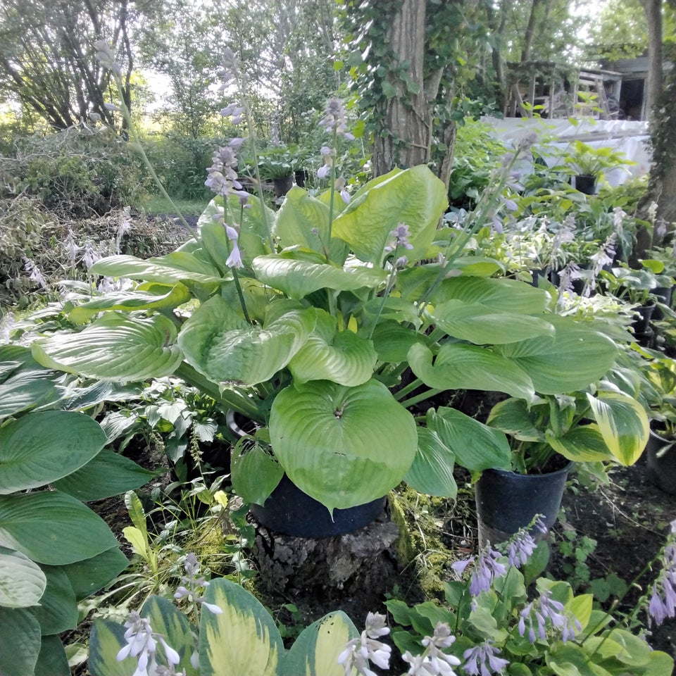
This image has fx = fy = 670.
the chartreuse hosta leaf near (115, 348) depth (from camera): 117 cm
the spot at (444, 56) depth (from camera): 222 cm
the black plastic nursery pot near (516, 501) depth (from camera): 159 cm
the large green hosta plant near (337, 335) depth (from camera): 131 cm
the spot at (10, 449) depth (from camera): 122 cm
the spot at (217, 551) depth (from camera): 157 cm
